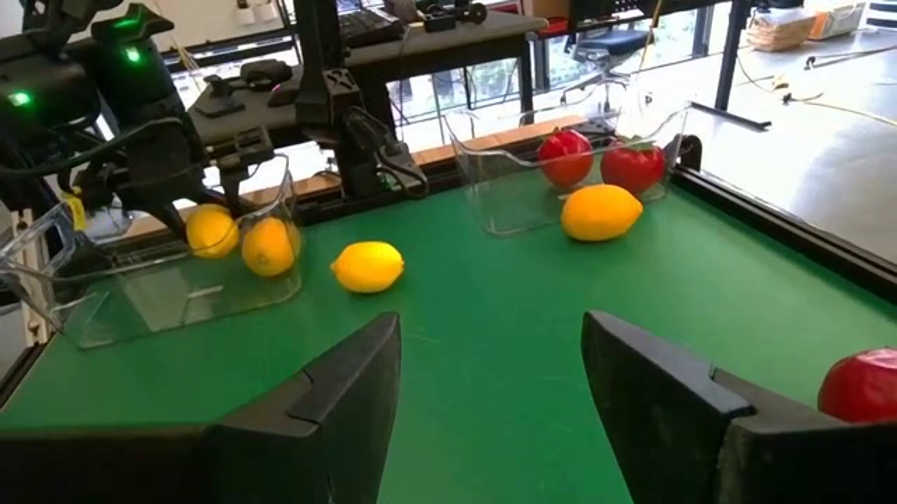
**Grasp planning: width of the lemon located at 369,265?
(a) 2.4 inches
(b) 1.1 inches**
(a)

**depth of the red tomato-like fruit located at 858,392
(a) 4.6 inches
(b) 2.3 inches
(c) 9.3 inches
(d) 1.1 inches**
(c)

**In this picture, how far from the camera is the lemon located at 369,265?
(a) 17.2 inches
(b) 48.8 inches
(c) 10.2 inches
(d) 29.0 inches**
(a)

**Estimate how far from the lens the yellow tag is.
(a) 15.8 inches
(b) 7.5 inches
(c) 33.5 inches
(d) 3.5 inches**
(a)

